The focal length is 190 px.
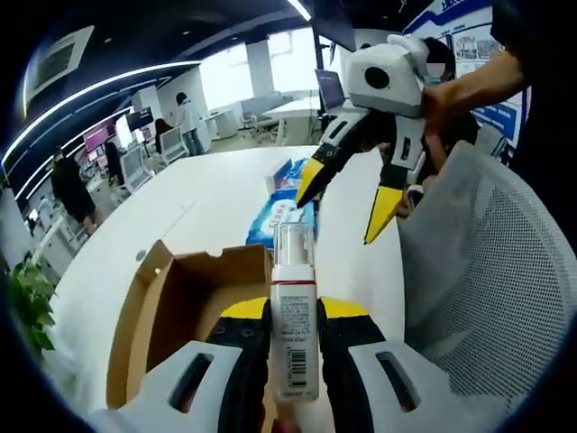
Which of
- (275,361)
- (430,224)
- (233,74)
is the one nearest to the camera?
(275,361)

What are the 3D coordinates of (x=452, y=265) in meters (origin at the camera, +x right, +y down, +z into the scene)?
(0.212, 0.068, 0.187)

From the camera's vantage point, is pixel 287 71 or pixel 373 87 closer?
pixel 373 87

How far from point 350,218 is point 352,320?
335 millimetres

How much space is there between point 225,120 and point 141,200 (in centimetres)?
426.9

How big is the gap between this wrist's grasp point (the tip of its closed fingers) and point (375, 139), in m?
0.172

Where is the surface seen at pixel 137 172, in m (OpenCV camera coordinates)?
(-2.121, -0.567, 1.856)

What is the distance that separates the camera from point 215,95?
4389 mm

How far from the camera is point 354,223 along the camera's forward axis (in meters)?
0.384

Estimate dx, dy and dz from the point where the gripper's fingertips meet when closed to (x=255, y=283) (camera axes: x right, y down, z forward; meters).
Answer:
(-0.062, 0.060, 0.166)

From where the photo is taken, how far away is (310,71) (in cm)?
381.1

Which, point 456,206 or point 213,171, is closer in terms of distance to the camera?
point 456,206

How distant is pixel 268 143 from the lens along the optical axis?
331.3 centimetres

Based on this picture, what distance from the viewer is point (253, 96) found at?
438.8 centimetres

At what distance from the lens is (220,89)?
14.107ft

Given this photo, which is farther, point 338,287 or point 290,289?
point 338,287

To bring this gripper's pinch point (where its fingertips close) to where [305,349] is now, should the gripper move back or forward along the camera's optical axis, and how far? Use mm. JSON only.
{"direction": "back", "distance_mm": 40}

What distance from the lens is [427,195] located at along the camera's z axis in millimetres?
295

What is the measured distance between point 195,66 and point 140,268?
643.1cm

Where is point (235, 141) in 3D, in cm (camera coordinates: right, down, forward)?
(-137.1, -168.9, 398.8)

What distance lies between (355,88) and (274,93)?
5.023 meters

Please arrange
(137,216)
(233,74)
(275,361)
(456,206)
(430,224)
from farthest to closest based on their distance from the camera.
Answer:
(233,74), (137,216), (430,224), (456,206), (275,361)

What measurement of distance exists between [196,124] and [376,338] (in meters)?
4.391

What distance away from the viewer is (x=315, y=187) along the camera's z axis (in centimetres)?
17.7

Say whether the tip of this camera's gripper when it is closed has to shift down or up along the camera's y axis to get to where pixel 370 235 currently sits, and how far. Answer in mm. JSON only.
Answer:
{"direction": "up", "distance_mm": 34}

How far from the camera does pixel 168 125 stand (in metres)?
2.361

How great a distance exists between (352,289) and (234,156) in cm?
78.2
